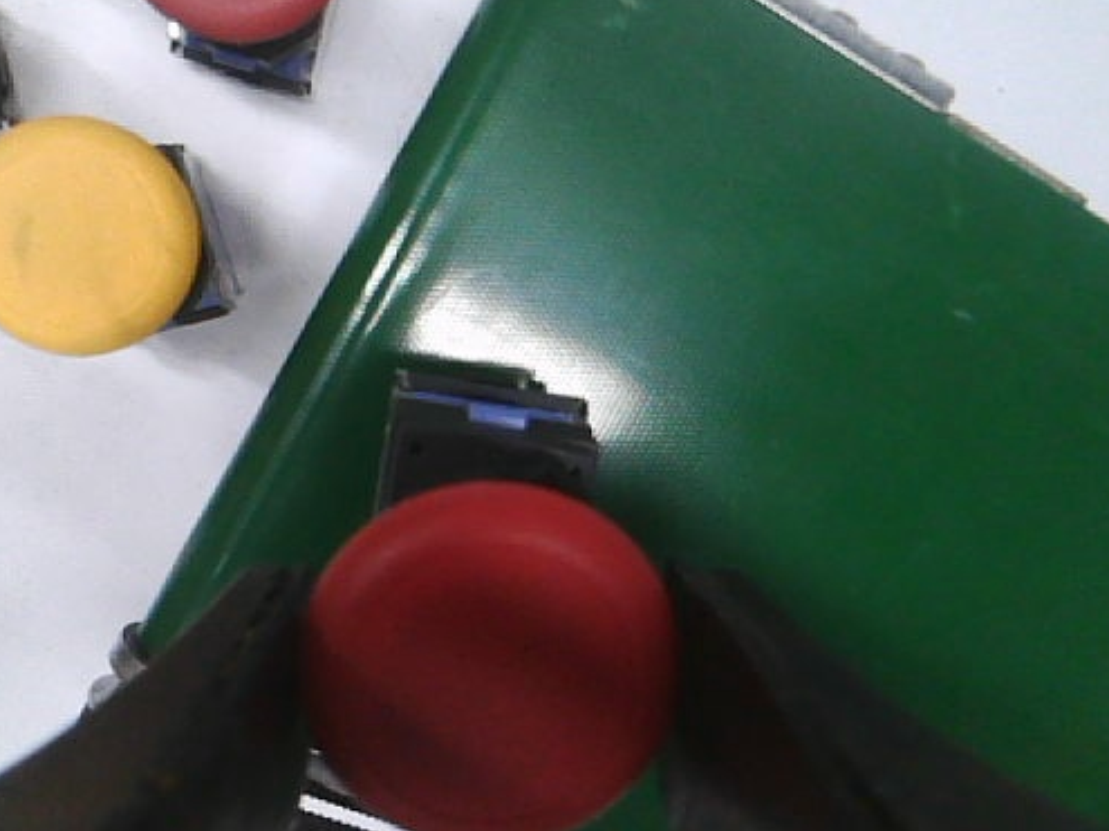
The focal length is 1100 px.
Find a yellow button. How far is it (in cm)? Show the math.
Pixel: (72, 213)
Endpoints: (75, 117), (75, 352)
Span in pixels = 352 - 117 = 235 px
Real span ~ 3.7 cm
Distance = focal length * real span / span in pixels = 1100 * 3.7 / 235 = 17.3 cm
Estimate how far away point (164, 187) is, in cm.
17.8
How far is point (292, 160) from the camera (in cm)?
25.1
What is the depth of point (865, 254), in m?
0.197
